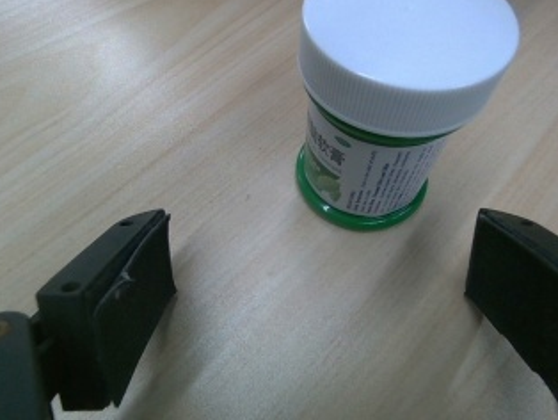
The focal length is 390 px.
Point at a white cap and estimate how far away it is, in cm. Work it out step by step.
Location: (406, 54)
Edges: (301, 64), (507, 64)
Span in pixels = 507 − 301 = 206 px
Real span ≈ 3.6 cm
Depth = focal length × real span / span in pixels = 390 × 3.6 / 206 = 6.8 cm
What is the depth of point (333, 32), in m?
0.068
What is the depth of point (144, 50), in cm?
14.6
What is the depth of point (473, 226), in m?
0.113
